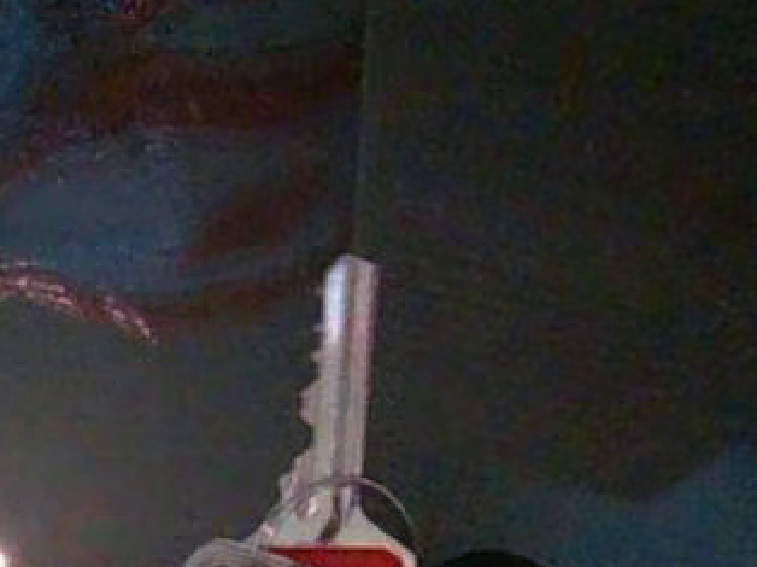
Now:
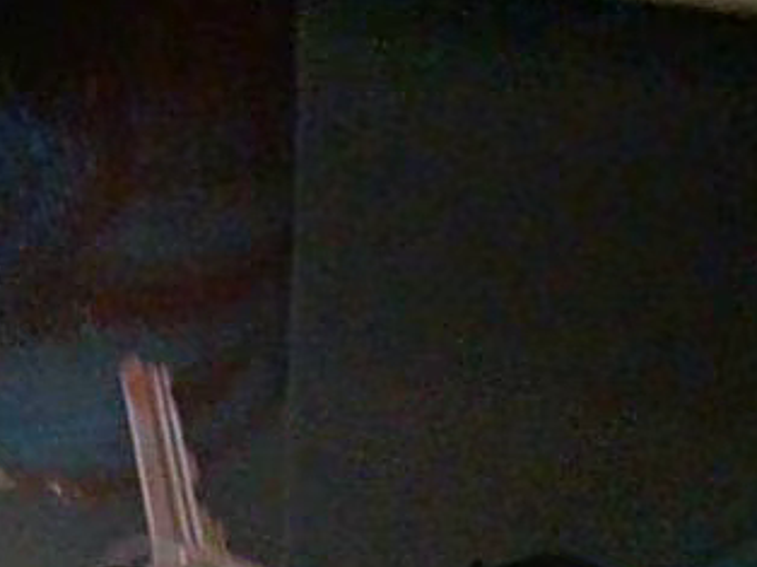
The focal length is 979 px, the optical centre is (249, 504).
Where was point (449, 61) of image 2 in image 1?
out of view
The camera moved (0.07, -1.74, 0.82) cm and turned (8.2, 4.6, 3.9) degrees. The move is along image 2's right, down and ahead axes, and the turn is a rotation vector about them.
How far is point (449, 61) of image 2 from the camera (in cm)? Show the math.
In image 1: out of view, so can't triangulate
Depth by eye: about 16.0 cm
